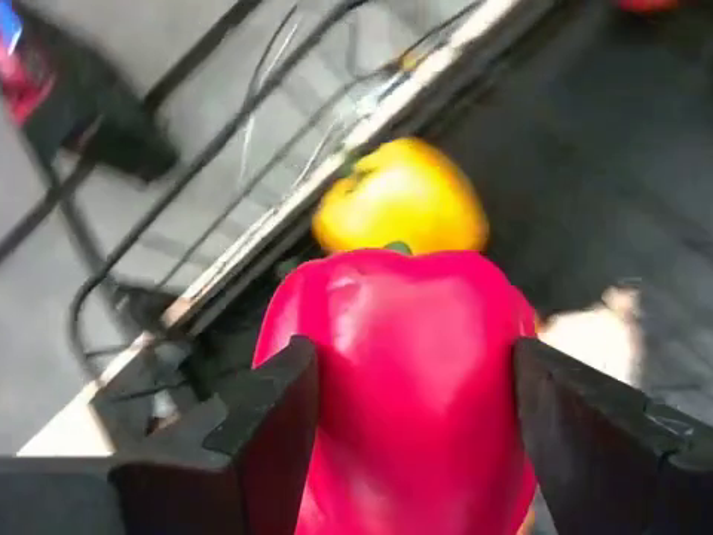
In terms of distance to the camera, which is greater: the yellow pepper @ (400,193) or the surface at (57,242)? surface at (57,242)
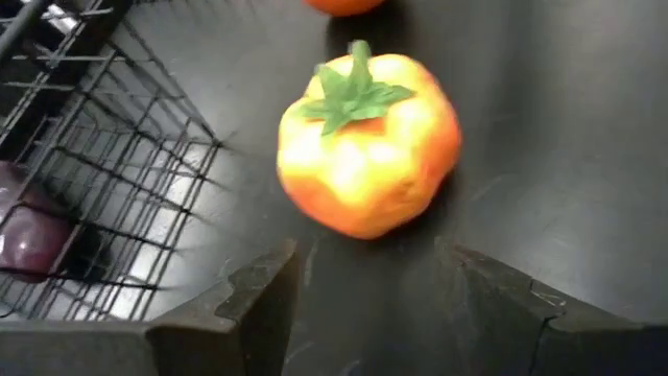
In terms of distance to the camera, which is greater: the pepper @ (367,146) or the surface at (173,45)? surface at (173,45)
